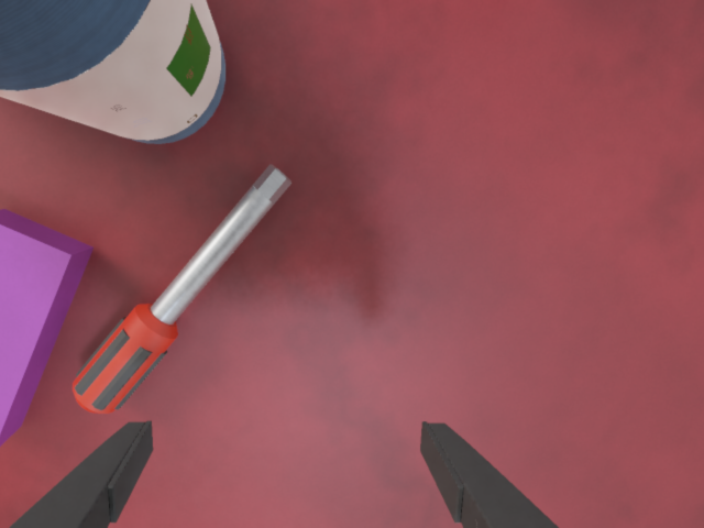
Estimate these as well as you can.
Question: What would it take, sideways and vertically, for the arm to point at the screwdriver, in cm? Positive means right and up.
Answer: [-4.6, 2.4]

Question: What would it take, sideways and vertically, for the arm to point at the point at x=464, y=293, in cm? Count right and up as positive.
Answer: [7.1, 2.8]

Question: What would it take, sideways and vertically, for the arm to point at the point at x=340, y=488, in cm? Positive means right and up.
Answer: [2.2, -5.8]

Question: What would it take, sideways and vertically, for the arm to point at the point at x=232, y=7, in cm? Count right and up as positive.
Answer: [-1.9, 13.1]

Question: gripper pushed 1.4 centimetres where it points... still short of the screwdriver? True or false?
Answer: True

